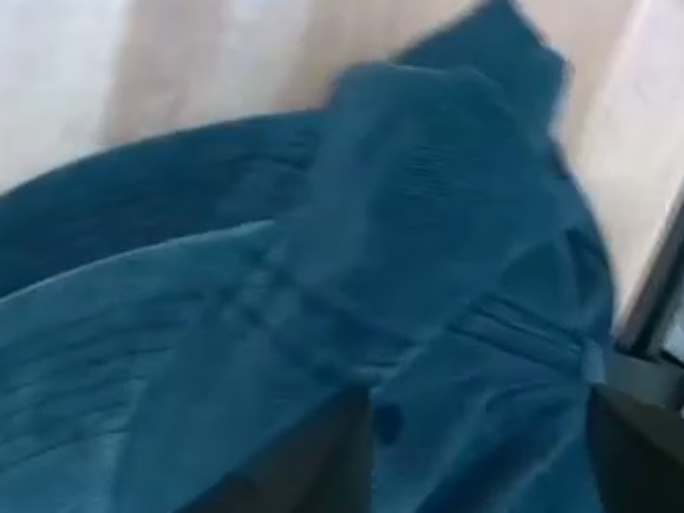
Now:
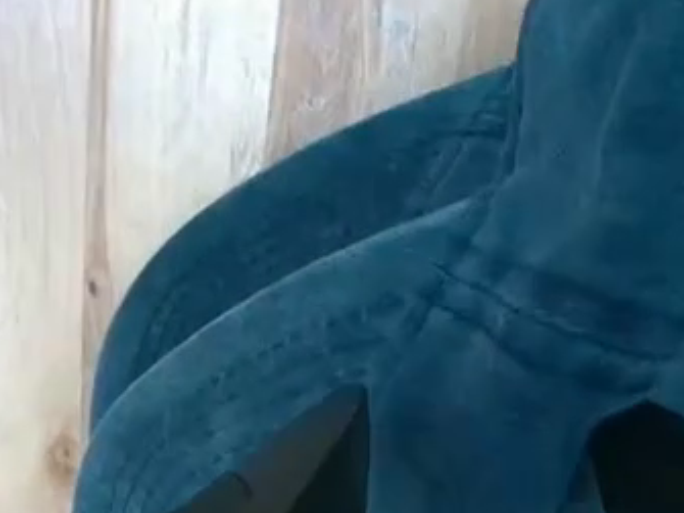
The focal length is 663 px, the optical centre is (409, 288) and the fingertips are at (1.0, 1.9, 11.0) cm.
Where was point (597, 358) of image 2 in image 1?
[333, 361]
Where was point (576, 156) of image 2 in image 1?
[347, 211]
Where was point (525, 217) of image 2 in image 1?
[305, 247]
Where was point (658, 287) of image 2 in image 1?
[385, 315]
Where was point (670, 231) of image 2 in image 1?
[400, 279]
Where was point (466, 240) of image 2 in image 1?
[260, 255]
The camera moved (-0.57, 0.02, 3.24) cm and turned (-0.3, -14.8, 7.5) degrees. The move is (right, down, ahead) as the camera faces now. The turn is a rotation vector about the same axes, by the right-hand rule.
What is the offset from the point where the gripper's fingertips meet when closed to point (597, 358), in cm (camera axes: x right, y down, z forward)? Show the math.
Match in image 1: (333, 361)
Lens distortion: small
With the camera's turn undone = (333, 361) rotated by (0.3, 14.8, -7.5) degrees = (515, 356)
Disparity in x = 515 - 597 = -82 px
Pixels from centre = 515 - 409 = 106 px
Depth = (focal length · move right - pixels from centre · move ahead) / disparity = (663 · (-0.57) - 106 · 3.24) / (-82) = (-377.91 - 343.44) / (-82) = -721.35 / (-82) = 8.8 cm
Right of the camera = (x - centre x) · depth / focal length = (597 - 409) · 8.8 / 663 = 2.5 cm
Down from the camera = (y - centre y) · depth / focal length = (358 - 288) · 8.8 / 663 = 0.9 cm
Offset = (right, down, depth) - fingertips = (2.5, 0.9, 8.8) - (1.0, 1.9, 11.0) = (1.5, -1.0, -2.2) cm
Between the fingers? maybe
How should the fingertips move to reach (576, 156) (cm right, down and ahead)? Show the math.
Match in image 1: (347, 211)
Lens distortion: small
With the camera's turn undone = (347, 211) rotated by (0.3, 14.8, -7.5) degrees = (509, 204)
Disparity in x = 509 - 576 = -67 px
Pixels from centre = 509 - 409 = 100 px
Depth = (focal length · move right - pixels from centre · move ahead) / disparity = (663 · (-0.57) - 100 · 3.24) / (-67) = (-377.91 - 324) / (-67) = -701.91 / (-67) = 10.5 cm
Right of the camera = (x - centre x) · depth / focal length = (576 - 409) · 10.5 / 663 = 2.6 cm
Down from the camera = (y - centre y) · depth / focal length = (156 - 288) · 10.5 / 663 = -2.1 cm
Offset = (right, down, depth) - fingertips = (2.6, -2.1, 10.5) - (1.0, 1.9, 11.0) = (1.6, -4.0, -0.5) cm
Between the fingers? no
